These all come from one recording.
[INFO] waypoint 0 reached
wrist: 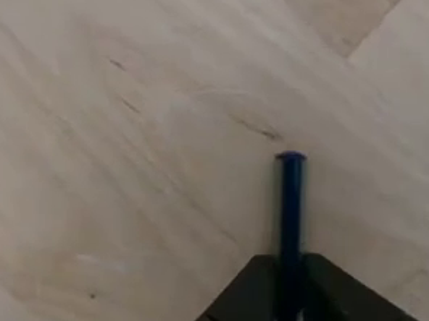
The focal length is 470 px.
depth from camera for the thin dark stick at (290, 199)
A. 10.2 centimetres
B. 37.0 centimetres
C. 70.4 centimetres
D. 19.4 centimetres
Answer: A
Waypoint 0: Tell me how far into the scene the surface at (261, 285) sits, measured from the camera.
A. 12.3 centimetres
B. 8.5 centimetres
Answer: B
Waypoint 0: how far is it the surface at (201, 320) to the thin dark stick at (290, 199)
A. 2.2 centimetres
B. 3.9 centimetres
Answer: B
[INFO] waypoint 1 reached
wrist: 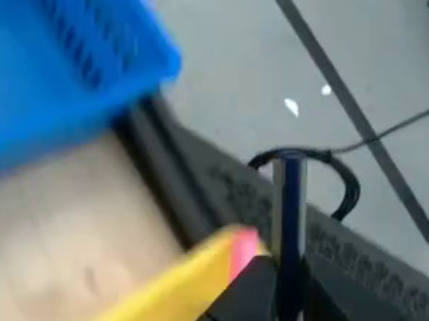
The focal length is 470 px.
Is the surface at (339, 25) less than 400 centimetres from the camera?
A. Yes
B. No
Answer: A
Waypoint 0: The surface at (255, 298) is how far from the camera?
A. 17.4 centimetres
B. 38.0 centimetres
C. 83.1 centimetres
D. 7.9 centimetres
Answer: D
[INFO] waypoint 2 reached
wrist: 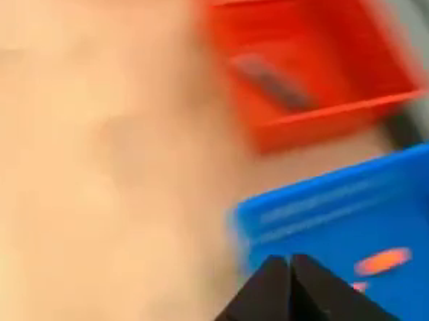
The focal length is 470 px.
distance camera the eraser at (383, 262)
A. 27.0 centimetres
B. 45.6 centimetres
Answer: A
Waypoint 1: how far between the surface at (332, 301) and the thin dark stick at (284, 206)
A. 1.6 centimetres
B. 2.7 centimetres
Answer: B
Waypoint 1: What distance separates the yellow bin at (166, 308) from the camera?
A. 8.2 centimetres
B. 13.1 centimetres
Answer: B
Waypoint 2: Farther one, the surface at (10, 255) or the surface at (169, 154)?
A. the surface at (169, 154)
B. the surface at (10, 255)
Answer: A
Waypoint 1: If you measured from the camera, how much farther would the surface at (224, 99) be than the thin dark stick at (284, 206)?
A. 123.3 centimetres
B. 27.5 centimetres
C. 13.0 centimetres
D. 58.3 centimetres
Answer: A
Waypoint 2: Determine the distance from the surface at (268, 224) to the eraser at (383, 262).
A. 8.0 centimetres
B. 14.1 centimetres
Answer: A
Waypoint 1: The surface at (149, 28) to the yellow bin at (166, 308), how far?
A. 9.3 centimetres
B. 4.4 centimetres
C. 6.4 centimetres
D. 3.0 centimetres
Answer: A
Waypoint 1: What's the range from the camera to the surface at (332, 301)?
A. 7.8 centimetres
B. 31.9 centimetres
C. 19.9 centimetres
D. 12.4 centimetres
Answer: A
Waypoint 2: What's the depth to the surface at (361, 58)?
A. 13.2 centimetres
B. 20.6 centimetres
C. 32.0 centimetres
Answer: C
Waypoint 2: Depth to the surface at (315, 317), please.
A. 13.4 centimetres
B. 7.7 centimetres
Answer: B
